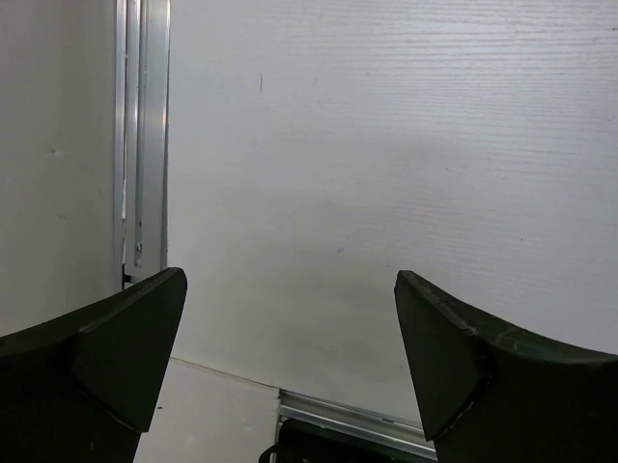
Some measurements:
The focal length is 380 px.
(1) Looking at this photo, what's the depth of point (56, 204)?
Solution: 0.330 meters
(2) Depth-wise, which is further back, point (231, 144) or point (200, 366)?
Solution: point (200, 366)
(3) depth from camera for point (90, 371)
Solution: 0.085 meters
